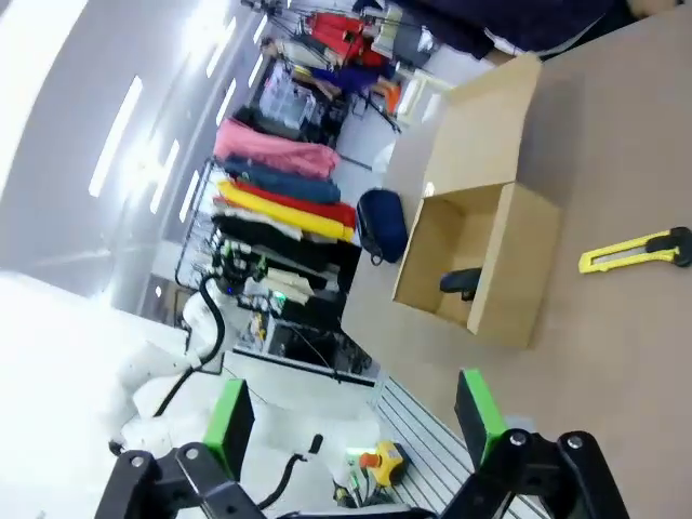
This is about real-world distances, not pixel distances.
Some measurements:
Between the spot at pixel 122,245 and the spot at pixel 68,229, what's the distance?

1.5 meters

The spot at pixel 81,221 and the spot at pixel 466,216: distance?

3.3 meters

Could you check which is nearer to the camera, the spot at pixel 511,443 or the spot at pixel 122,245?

The spot at pixel 511,443

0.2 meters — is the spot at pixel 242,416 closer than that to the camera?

Yes

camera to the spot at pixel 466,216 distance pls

0.6 meters

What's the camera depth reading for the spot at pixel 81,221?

2.8 meters

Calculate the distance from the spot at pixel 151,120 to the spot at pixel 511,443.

4.5 meters

